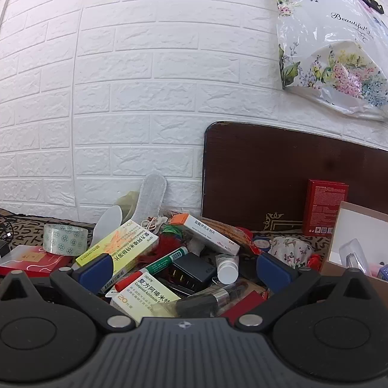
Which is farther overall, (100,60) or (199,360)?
(100,60)

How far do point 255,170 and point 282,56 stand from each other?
0.255 m

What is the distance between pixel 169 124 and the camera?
43.8 cm

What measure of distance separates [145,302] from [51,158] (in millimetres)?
415

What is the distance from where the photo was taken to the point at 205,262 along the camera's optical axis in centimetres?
31.6

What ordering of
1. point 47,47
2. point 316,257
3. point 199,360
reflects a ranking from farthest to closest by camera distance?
point 47,47
point 316,257
point 199,360

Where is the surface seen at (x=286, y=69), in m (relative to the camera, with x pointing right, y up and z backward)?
(0.189, 0.253, -0.373)

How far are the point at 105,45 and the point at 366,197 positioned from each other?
2.406 ft

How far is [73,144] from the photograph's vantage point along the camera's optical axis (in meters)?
0.440

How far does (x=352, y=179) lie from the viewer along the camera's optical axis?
1.491 ft

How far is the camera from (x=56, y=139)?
1.421 ft

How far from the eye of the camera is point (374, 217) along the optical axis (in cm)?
31.5

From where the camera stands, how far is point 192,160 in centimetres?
46.0

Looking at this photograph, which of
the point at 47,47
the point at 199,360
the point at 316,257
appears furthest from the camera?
the point at 47,47

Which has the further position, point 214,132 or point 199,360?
point 214,132

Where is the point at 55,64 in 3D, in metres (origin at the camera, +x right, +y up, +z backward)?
(-0.314, 0.306, -0.379)

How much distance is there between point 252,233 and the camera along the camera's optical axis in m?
0.424

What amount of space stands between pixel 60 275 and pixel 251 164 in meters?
0.422

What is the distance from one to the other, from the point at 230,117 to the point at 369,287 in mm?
421

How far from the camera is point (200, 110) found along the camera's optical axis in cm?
43.1

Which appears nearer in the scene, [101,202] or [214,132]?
[214,132]

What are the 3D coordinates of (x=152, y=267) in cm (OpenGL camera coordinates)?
(-5.3, -9.5, -27.3)

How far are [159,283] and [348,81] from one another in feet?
1.819
